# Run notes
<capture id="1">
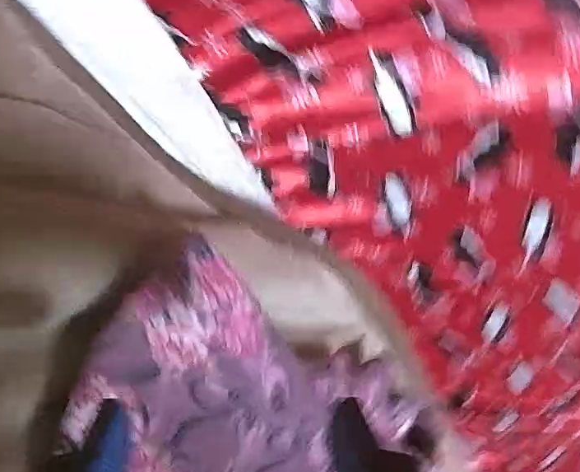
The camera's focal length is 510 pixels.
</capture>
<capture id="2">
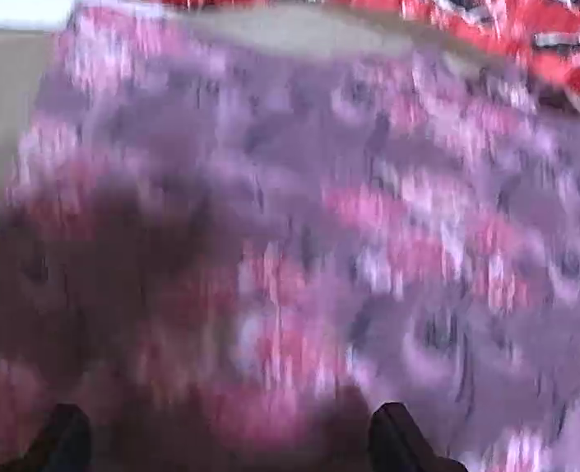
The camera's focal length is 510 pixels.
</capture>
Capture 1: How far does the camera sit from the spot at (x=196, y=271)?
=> 15.8cm
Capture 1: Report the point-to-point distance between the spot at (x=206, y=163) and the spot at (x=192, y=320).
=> 6.6cm
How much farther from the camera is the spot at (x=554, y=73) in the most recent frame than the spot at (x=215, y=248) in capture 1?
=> 17.8cm
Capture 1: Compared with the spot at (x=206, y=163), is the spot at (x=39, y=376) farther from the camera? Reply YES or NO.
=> NO
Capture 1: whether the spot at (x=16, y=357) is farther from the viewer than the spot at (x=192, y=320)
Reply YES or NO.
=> NO
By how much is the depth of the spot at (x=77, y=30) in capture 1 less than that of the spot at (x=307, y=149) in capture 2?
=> 2.9cm
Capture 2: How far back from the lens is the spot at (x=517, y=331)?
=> 15.5cm
